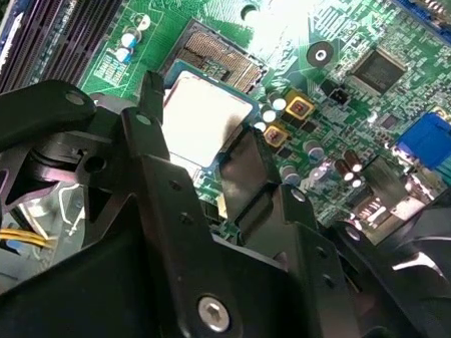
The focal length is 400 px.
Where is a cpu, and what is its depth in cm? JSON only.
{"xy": [206, 112], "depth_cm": 14.9}
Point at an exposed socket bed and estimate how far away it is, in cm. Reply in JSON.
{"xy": [223, 57], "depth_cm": 17.8}
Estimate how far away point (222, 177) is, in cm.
15.7
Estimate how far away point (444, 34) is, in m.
0.164
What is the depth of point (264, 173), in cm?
13.0
